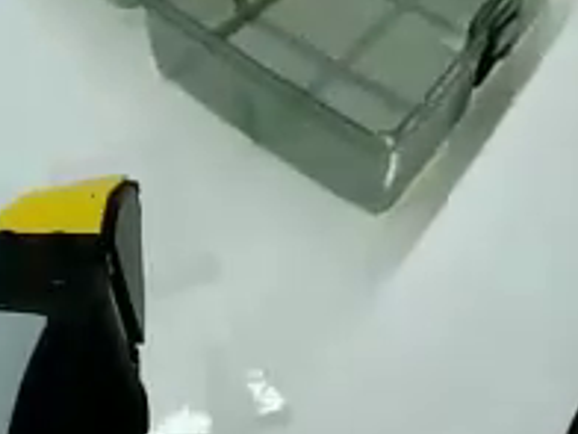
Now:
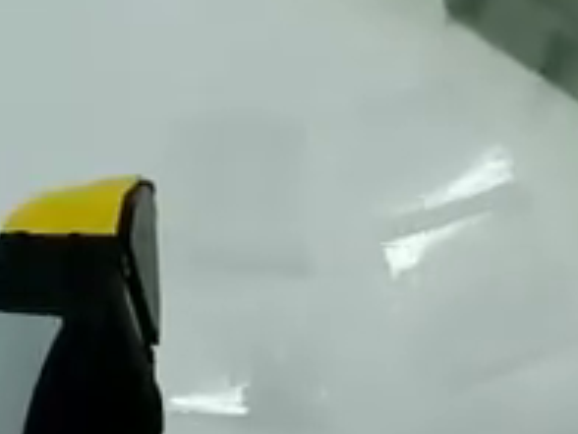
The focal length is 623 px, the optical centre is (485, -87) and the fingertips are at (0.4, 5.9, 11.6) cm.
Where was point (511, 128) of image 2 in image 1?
[207, 193]
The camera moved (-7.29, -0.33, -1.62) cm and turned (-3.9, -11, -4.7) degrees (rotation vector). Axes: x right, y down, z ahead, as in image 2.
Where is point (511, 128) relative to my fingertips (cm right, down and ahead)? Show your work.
In image 1: (207, 193)
Lens distortion: too large to triangulate
Depth by eye ≈ 22.0 cm
Right of the camera ≈ 1.0 cm
Down from the camera ≈ 7.9 cm
Offset = (right, down, depth) - fingertips = (1.0, 7.9, 22.0) - (0.4, 5.9, 11.6) = (0.6, 2.0, 10.4) cm
Between the fingers? no
